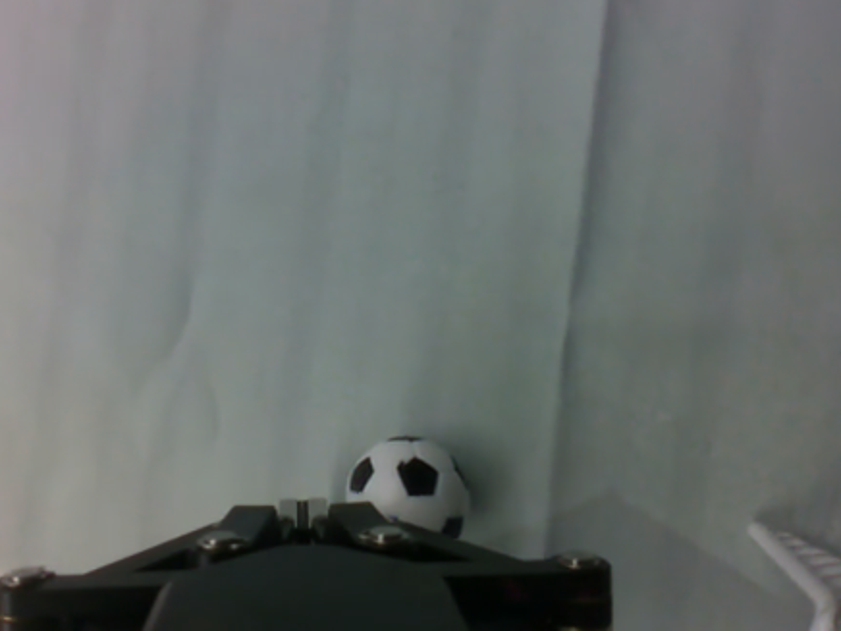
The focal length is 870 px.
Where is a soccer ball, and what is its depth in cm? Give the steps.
Pixel: (404, 477)
Edges: (357, 462), (469, 500)
Span in pixels = sqrt((469 - 357)^2 + (500 - 462)^2) = 118 px
Physical span ≈ 3.2 cm
Distance from the camera = focal length * physical span / span in pixels = 870 * 3.2 / 118 = 23.6 cm
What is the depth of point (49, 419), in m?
0.28
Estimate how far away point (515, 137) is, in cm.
25.8
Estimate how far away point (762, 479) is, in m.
0.25
